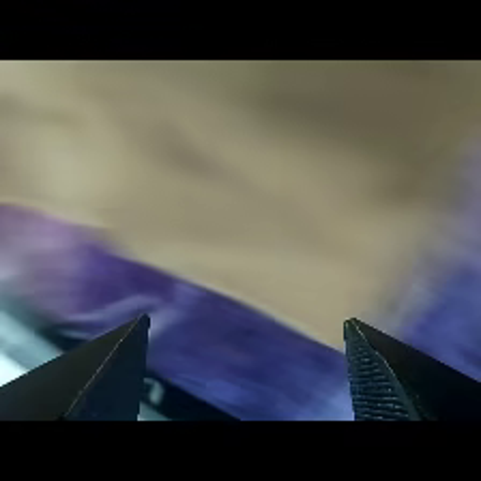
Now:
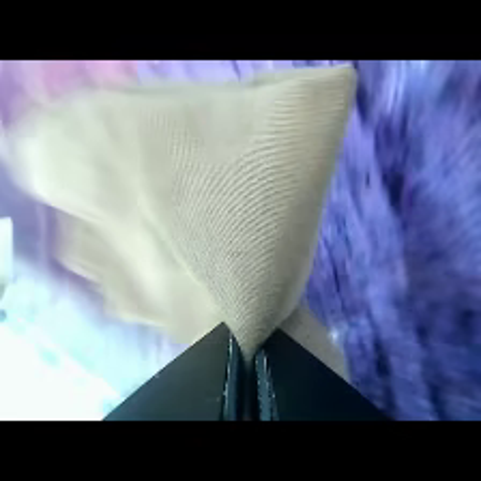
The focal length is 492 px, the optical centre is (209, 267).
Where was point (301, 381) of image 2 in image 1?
on the gripper
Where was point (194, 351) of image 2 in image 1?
on the gripper
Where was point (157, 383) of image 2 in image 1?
on the gripper
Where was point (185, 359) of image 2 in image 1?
on the gripper
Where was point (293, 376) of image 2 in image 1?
on the gripper
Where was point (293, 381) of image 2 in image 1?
on the gripper
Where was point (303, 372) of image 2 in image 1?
on the gripper
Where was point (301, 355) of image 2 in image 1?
on the gripper
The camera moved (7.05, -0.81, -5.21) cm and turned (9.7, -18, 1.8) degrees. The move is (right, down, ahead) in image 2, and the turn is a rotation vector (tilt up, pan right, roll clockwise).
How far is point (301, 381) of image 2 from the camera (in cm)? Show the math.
Match in image 1: it moves with the camera, so can't triangulate
Depth ≈ 12.0 cm
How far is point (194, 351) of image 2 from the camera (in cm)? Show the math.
Match in image 1: it moves with the camera, so can't triangulate
Depth ≈ 13.2 cm
